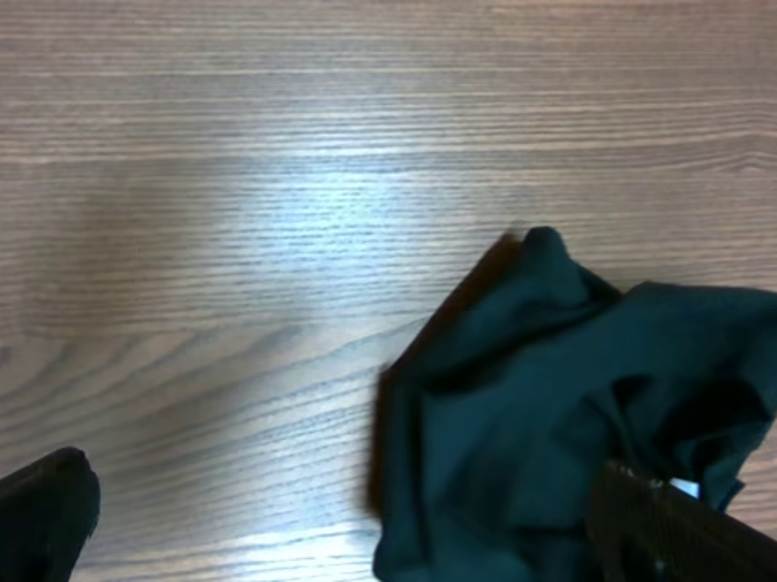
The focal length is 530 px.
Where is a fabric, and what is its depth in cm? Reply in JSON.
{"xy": [577, 374], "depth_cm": 28.7}
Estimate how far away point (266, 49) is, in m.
0.274
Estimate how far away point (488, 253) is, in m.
0.309
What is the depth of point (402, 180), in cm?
29.5
